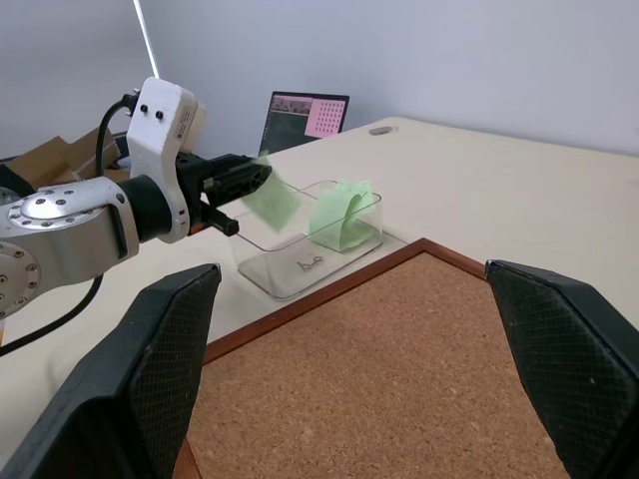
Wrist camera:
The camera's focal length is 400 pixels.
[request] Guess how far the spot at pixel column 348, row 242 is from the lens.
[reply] About 42.3 centimeters.
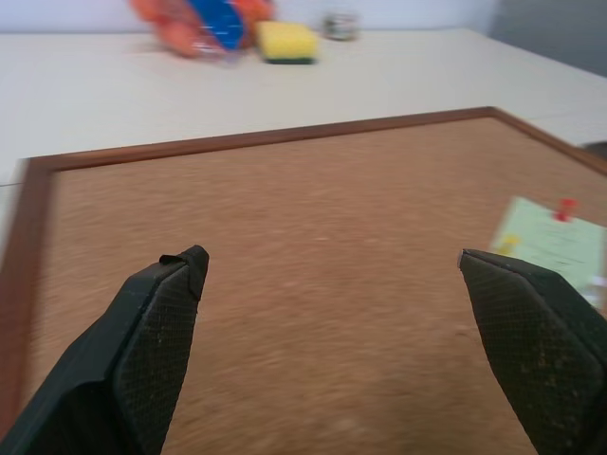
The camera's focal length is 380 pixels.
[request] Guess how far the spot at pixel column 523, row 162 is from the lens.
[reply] About 28.0 centimeters.
